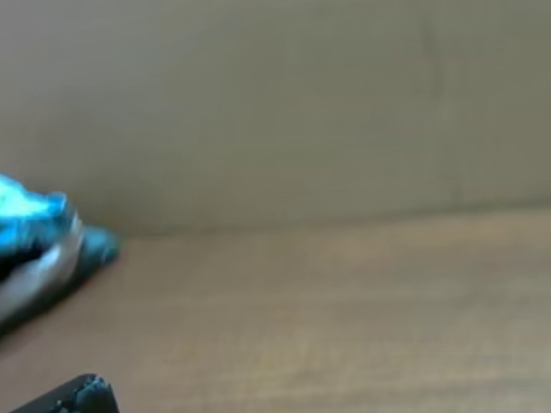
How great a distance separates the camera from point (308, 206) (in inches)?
27.64

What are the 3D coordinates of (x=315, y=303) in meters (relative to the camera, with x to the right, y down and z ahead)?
(0.040, 0.092, 0.557)

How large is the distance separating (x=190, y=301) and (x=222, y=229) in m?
0.157

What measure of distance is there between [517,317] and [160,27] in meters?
0.471

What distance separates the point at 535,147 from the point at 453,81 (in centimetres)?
11.0

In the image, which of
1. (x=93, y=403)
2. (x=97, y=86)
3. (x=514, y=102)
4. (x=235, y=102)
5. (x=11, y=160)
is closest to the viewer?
(x=93, y=403)

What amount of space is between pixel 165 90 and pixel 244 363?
0.337 m

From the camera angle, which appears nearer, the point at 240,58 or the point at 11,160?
the point at 240,58

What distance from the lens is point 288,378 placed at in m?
0.473

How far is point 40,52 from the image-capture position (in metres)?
0.734

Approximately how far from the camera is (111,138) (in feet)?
2.507

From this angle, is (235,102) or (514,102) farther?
(235,102)

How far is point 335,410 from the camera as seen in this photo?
1.386 ft

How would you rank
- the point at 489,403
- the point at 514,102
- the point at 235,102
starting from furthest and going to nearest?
the point at 235,102 → the point at 514,102 → the point at 489,403

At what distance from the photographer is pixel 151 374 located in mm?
537

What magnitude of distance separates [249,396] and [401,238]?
24.4 cm

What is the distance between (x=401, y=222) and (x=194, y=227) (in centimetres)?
28.4

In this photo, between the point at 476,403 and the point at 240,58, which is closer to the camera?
the point at 476,403

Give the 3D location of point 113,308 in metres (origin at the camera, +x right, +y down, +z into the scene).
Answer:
(-0.169, 0.110, 0.672)

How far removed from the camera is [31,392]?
0.571 m

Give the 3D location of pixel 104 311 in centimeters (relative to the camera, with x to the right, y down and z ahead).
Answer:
(-17.8, 11.3, 67.0)

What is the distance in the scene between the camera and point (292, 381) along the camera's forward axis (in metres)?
0.467

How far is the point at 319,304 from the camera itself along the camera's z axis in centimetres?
55.3
